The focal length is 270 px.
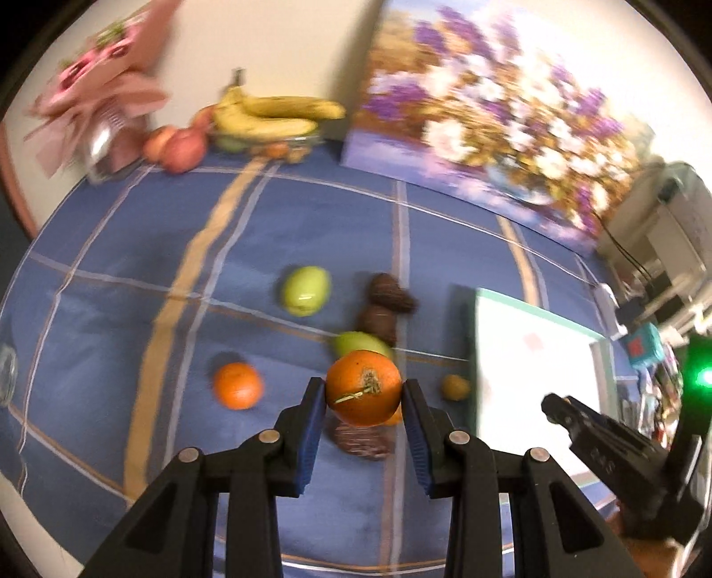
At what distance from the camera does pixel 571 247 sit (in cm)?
46.4

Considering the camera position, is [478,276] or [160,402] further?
[478,276]

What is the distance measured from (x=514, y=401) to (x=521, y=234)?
32.1cm

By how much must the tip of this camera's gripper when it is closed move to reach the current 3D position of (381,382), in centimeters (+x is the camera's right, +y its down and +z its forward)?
(0.9, -0.7, -2.6)

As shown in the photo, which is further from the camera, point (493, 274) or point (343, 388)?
point (493, 274)

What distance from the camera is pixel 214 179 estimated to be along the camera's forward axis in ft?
1.07

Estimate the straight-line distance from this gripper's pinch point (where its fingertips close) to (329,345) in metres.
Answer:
0.12

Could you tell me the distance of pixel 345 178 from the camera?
377 mm

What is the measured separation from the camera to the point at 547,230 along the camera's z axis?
0.45 m

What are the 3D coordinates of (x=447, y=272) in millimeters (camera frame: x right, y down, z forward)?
(108, -49, 326)

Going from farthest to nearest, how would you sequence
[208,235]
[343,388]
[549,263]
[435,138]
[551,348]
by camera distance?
[549,263], [435,138], [551,348], [208,235], [343,388]

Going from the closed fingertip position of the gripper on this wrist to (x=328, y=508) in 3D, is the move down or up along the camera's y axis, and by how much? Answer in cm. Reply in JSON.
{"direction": "down", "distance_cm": 12.5}

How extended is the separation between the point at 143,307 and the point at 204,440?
15.1cm

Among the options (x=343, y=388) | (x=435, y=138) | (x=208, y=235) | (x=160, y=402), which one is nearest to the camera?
(x=343, y=388)

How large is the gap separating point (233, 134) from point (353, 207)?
8.87 inches

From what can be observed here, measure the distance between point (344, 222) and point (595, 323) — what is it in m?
0.48

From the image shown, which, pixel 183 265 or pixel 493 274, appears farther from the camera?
pixel 493 274

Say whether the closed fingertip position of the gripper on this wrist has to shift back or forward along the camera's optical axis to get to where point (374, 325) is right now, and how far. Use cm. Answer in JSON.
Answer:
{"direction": "forward", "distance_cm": 11.2}

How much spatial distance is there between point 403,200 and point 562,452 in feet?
1.37

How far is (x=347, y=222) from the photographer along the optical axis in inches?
12.93

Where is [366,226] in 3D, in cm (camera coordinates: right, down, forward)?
(0.9, -10.8, 33.2)

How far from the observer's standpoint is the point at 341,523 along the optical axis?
17.3cm

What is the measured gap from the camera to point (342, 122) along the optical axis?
41.2 centimetres

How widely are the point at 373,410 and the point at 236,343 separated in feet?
0.56

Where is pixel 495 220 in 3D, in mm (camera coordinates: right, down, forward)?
(242, -163, 423)

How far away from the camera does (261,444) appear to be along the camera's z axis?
0.07 metres

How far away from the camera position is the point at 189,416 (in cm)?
18.7
